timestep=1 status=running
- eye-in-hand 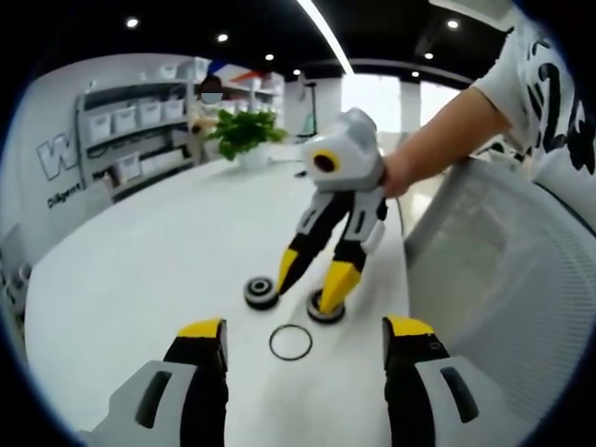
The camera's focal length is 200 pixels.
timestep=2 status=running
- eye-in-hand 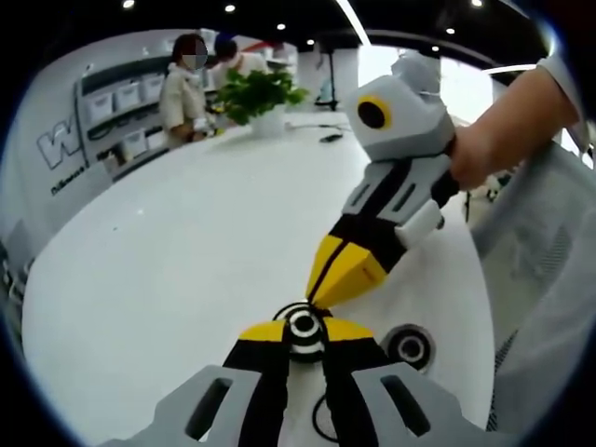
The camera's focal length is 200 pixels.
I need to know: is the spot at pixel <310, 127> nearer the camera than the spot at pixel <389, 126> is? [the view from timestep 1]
Yep.

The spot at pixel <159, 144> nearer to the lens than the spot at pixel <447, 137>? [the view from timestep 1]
Nope.

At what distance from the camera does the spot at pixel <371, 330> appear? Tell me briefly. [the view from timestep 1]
About 185 mm.

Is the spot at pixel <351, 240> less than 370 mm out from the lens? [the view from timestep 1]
Yep.

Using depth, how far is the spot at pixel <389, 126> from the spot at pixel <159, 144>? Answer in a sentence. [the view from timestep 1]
They're about 4863 mm apart.

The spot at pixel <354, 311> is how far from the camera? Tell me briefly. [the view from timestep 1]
Maybe 210 mm.

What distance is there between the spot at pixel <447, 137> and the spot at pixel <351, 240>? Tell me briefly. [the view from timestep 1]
approx 219 mm

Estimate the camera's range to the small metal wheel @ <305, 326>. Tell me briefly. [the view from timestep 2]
Depth: 117 mm.

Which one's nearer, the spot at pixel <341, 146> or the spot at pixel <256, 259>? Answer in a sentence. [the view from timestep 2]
Pretty sure it's the spot at pixel <256, 259>.

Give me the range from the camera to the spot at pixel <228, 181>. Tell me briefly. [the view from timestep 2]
About 369 mm.

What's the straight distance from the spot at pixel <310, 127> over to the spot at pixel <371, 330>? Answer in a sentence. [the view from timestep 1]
I'd say 2238 mm.

